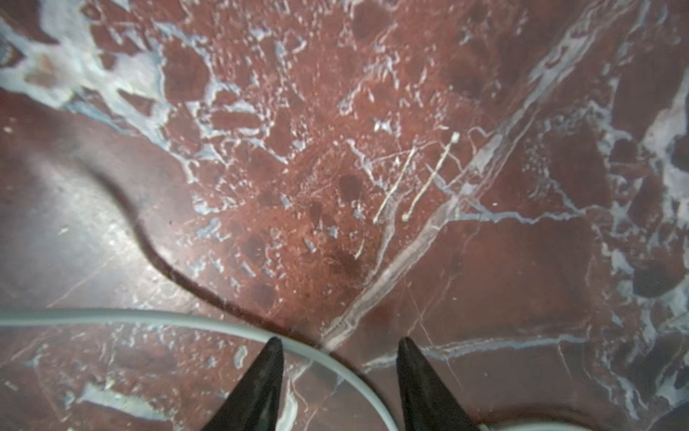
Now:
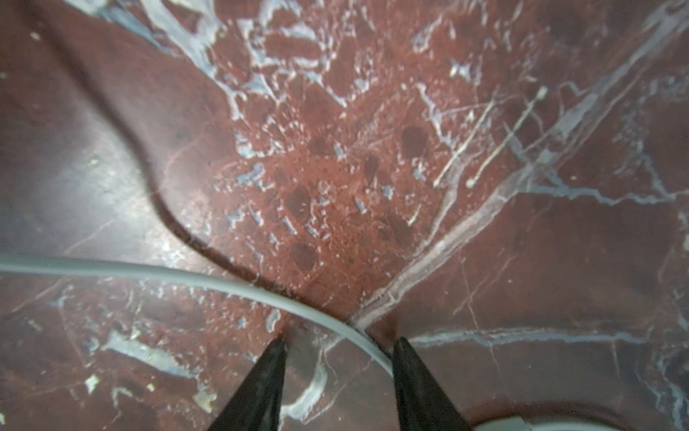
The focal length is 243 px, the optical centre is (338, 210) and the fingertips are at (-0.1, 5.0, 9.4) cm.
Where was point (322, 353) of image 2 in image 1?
[290, 382]
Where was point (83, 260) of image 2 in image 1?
[69, 309]
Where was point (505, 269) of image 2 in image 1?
[448, 288]
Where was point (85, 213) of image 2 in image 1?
[57, 276]
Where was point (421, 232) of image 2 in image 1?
[368, 263]
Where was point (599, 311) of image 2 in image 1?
[540, 317]
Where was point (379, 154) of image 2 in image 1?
[321, 200]
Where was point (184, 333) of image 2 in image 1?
[157, 378]
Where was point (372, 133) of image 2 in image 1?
[313, 183]
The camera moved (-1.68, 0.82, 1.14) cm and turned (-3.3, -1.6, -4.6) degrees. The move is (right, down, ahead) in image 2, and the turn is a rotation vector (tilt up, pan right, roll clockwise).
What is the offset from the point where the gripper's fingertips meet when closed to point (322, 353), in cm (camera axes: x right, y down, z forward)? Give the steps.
In image 1: (290, 382)
Lens distortion: small
With the camera's turn undone = (290, 382) rotated by (3.3, 1.6, 4.6) degrees = (286, 357)
Shift in x = 286 − 322 = -36 px
Pixels from centre = 286 − 338 = -52 px
Depth = (focal length × move right − pixels from centre × move ahead) / shift = (243 × (-1.68) − (-52) × 1.14) / (-36) = (-408.24 − (-59.28)) / (-36) = -348.96 / (-36) = 9.7 cm
Right of the camera ≈ -0.6 cm
Down from the camera ≈ 5.3 cm
Offset = (right, down, depth) − fingertips = (-0.6, 5.3, 9.7) − (-0.1, 5.0, 9.4) = (-0.5, 0.3, 0.3) cm
Is that point where the fingertips would close? yes
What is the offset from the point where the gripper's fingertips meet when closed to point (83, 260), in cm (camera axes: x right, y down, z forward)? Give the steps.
In image 1: (69, 309)
Lens distortion: small, but non-square pixels can throw off triangulation
Depth ≈ 8.2 cm
Right of the camera = (x − centre x) × depth / focal length = (83 − 338) × 8.2 / 243 = -8.6 cm
Down from the camera = (y − centre y) × depth / focal length = (260 − 210) × 8.2 / 243 = 1.7 cm
Offset = (right, down, depth) − fingertips = (-8.6, 1.7, 8.2) − (-0.1, 5.0, 9.4) = (-8.5, -3.3, -1.2) cm
Is that point where the fingertips would close? no
